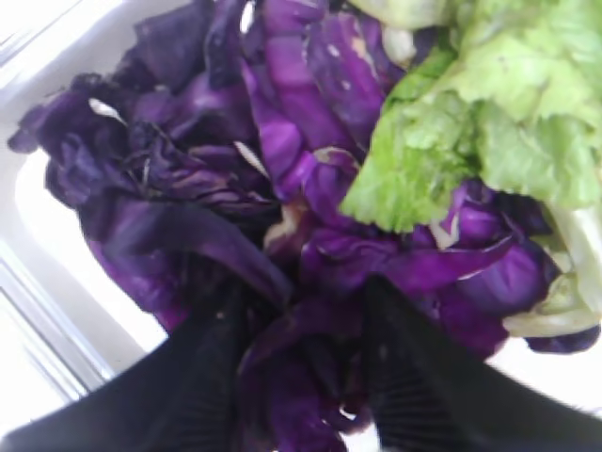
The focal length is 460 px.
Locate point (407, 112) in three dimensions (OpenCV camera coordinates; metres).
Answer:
(0.023, -0.020, 0.098)

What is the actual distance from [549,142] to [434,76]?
0.028m

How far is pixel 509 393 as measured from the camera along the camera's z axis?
6.6 cm

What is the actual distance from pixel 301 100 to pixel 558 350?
3.53 inches

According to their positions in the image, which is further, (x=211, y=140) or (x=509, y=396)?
(x=211, y=140)

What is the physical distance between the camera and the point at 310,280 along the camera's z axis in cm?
11.6

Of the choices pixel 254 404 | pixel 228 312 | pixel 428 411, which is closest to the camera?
pixel 428 411

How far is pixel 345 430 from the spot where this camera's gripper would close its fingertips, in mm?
38

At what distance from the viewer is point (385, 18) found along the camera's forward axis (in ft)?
0.346

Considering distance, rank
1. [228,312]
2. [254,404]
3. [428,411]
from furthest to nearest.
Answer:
[254,404] > [228,312] > [428,411]

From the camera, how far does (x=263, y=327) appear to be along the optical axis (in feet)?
0.390

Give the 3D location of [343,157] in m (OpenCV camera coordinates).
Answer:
(0.010, -0.011, 0.111)

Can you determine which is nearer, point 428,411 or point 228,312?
point 428,411

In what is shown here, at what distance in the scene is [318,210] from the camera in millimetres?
112

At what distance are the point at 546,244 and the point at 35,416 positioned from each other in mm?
176

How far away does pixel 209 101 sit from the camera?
11.2 centimetres

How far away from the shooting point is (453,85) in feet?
0.280

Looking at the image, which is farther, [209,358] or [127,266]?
[127,266]

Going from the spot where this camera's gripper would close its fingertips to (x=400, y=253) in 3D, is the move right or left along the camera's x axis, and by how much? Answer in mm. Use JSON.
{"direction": "right", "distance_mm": 24}

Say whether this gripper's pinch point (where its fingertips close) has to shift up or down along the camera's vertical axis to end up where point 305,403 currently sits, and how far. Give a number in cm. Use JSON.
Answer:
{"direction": "down", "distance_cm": 2.6}

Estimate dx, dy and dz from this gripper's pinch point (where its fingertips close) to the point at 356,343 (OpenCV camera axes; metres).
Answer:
(0.014, 0.010, 0.005)

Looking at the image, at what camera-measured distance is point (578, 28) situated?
3.63 inches

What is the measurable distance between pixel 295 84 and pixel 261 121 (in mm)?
12

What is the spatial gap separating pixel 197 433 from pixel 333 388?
6.6cm

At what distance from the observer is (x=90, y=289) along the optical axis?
0.149m

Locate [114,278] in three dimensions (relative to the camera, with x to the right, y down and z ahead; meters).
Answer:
(-0.048, 0.019, 0.119)

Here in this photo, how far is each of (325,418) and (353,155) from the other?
0.073 metres
